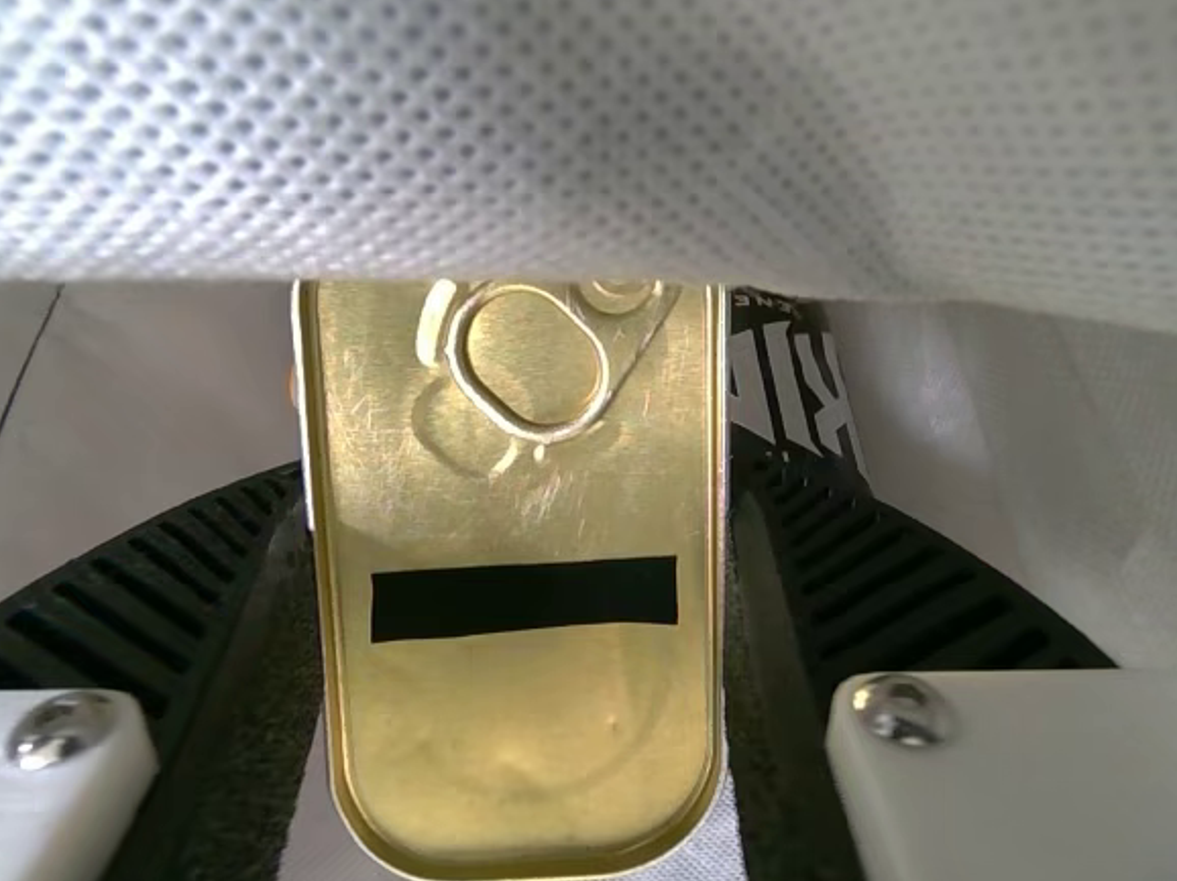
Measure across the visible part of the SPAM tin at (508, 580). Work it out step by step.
Actual size ~ 5.2 cm
Endpoints: (320, 580), (717, 580)
Size in pixels = 717 - 320 = 397 px
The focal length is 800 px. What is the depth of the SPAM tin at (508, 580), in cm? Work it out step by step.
Depth = focal length * actual size / size in pixels = 800 * 5.2 / 397 = 10.5 cm
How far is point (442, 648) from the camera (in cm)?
10.4
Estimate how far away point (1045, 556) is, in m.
0.210
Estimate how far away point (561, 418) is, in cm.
10.4
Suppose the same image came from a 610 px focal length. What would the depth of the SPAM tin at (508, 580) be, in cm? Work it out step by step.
Depth = focal length * actual size / size in pixels = 610 * 5.2 / 397 = 8.0 cm
